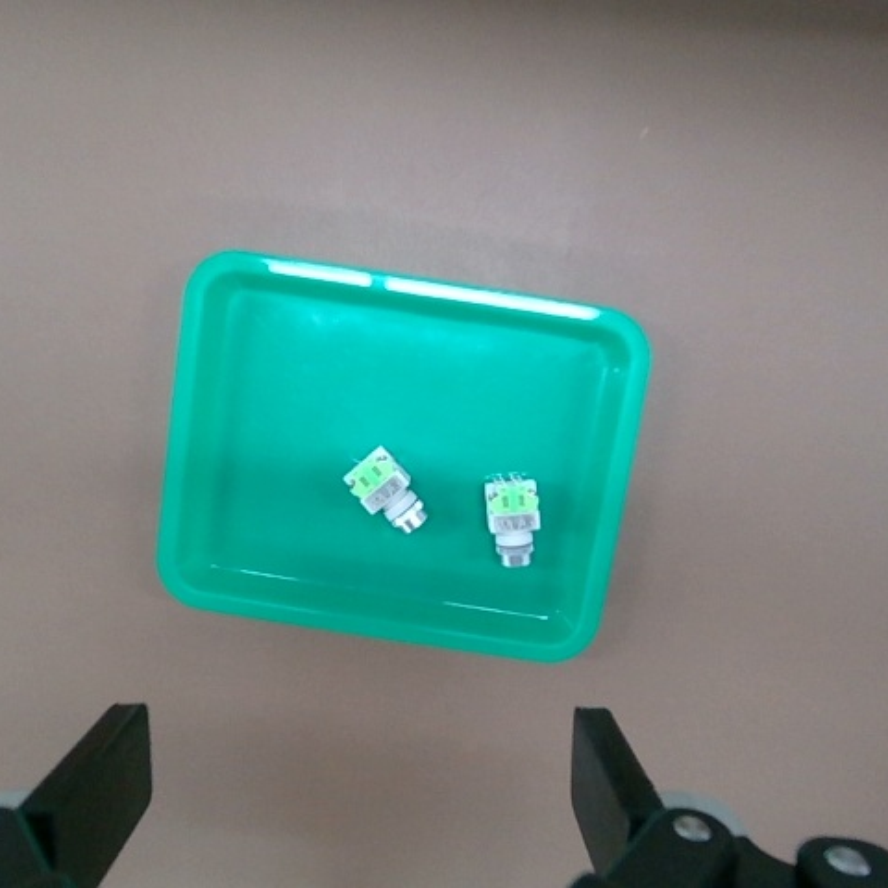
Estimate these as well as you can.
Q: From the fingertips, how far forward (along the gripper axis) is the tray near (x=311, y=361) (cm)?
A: 38.3
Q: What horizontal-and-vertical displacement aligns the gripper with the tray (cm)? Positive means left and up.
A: +6.3, +9.7
